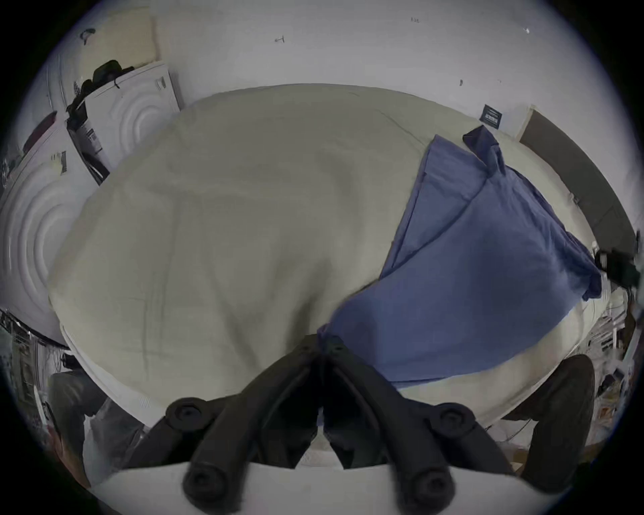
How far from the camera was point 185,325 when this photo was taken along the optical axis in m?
0.129

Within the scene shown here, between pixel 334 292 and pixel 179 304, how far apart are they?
139 millimetres

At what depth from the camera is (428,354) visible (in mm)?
139

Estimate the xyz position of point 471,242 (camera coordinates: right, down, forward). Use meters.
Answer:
(0.180, -0.019, 0.184)

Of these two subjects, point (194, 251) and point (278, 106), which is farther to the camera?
point (278, 106)

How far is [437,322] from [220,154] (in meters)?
0.362

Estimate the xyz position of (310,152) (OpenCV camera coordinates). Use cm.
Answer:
(-1.7, -14.6, 23.7)

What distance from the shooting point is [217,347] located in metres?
0.124

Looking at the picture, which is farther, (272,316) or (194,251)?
(194,251)

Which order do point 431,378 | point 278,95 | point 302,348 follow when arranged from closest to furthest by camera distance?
point 302,348, point 431,378, point 278,95

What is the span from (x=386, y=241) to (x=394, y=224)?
2.5cm

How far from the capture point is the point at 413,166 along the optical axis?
0.767 ft

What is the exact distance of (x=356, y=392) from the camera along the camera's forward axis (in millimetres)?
59

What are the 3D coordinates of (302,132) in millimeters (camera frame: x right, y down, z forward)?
(-34, -212, 275)

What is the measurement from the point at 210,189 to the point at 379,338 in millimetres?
249

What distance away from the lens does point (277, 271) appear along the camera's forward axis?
0.153 m

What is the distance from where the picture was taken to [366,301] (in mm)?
151

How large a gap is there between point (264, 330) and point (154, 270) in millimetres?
142

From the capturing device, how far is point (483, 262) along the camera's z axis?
0.173m

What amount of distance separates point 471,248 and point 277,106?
0.518 metres

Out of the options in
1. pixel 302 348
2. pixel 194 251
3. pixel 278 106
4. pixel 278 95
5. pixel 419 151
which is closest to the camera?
pixel 302 348

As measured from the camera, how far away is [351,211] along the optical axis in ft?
0.604

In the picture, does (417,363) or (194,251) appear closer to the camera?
(417,363)
